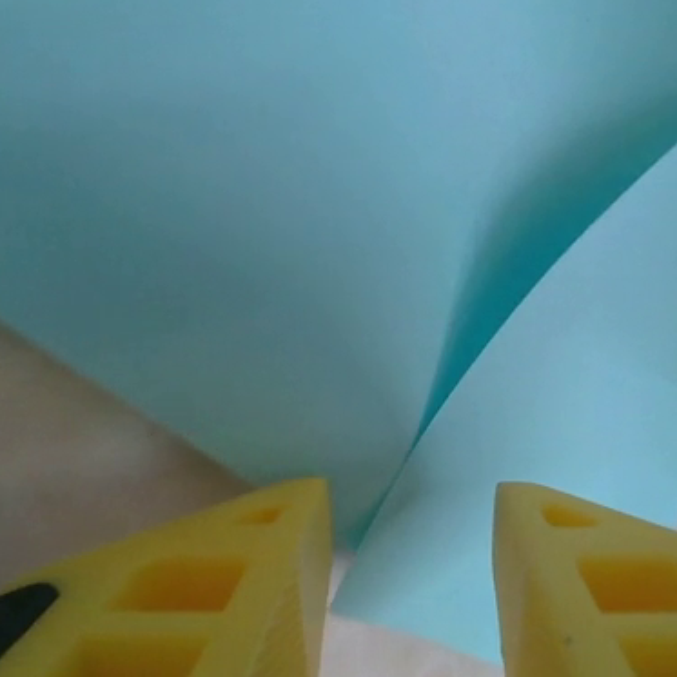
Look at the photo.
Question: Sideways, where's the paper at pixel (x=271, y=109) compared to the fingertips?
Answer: 1.8 cm to the left or so.

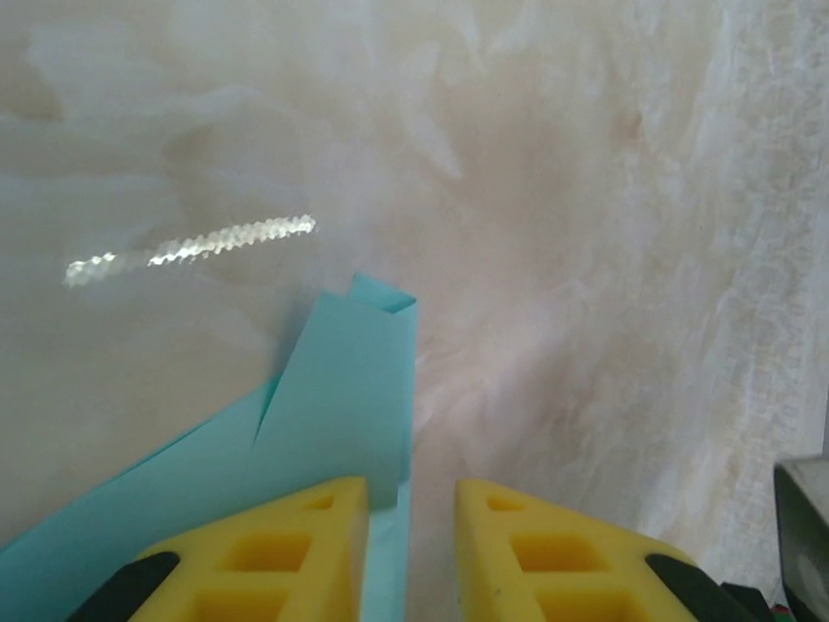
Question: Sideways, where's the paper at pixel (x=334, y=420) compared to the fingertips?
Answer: 1.3 cm to the left or so.

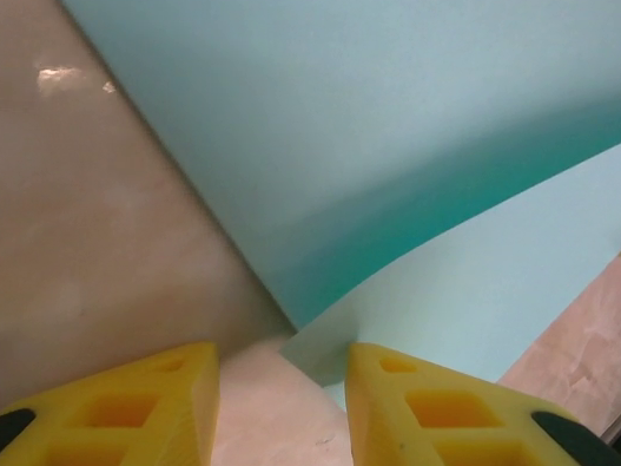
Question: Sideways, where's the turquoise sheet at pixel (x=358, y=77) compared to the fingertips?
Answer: 1.5 cm to the right or so.

